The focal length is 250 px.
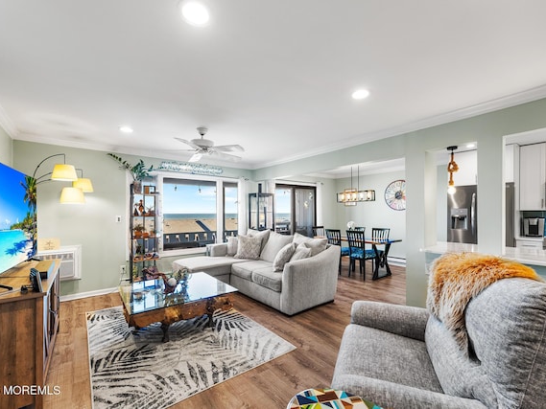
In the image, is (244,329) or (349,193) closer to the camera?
(244,329)

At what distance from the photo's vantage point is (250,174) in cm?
629

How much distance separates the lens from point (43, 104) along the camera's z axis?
8.86ft

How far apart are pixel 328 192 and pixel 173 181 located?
493 centimetres

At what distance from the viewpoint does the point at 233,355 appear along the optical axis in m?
2.34

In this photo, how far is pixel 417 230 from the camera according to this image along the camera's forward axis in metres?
3.32

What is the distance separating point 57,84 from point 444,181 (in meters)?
6.66

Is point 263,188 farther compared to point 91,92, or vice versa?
point 263,188

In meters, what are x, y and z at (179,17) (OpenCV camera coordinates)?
(-0.56, -1.12, 1.51)

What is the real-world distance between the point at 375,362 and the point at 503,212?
2.42m

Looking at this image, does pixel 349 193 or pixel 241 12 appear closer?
pixel 241 12

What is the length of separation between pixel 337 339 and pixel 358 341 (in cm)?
122

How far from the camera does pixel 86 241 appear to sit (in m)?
4.07

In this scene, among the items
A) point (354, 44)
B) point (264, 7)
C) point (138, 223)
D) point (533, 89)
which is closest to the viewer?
point (264, 7)

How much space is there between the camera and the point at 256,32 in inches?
64.6

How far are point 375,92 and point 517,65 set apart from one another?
3.49 ft

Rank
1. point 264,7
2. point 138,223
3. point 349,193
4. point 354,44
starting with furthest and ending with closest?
point 349,193
point 138,223
point 354,44
point 264,7

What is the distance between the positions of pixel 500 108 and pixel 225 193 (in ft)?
15.8

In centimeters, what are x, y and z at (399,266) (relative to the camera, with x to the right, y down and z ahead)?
(313, 154, 625)

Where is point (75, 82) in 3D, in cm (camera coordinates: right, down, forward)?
(-177, -109, 226)

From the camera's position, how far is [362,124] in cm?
341

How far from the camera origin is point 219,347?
248cm

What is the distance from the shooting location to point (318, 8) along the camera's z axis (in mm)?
1445
